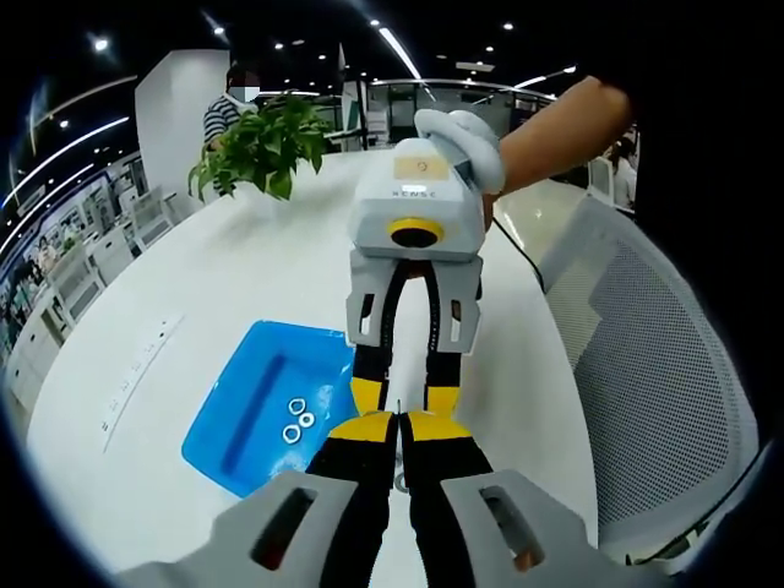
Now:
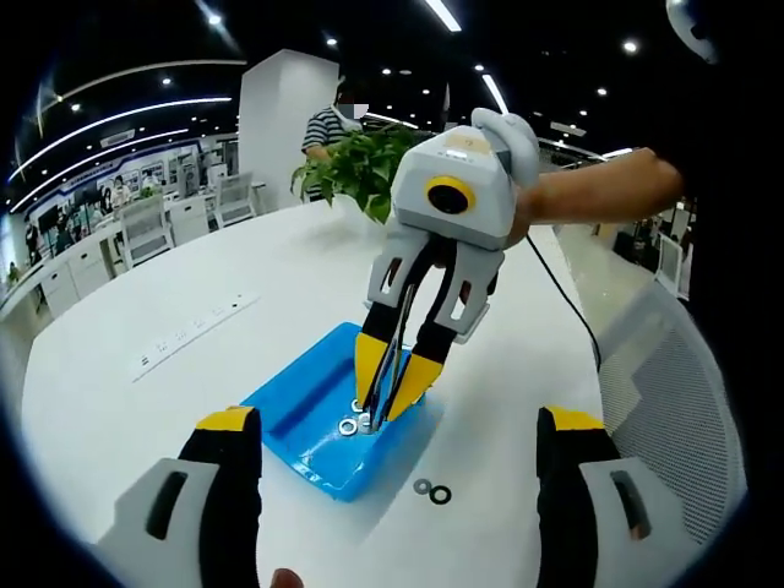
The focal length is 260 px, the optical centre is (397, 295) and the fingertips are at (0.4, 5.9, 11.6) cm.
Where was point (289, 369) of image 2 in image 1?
[216, 391]
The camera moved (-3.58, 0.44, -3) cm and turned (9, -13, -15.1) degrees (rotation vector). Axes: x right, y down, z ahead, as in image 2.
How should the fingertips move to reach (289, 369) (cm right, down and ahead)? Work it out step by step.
Same point in image 1: (216, 391)
Lens distortion: too large to triangulate
Depth ≈ 22.8 cm
Right of the camera ≈ -10.4 cm
Down from the camera ≈ 7.1 cm
From the fingertips = (right, down, depth) - fingertips = (-10.4, 7.1, 22.8) - (0.4, 5.9, 11.6) = (-10.8, 1.2, 11.2) cm
Between the fingers? no
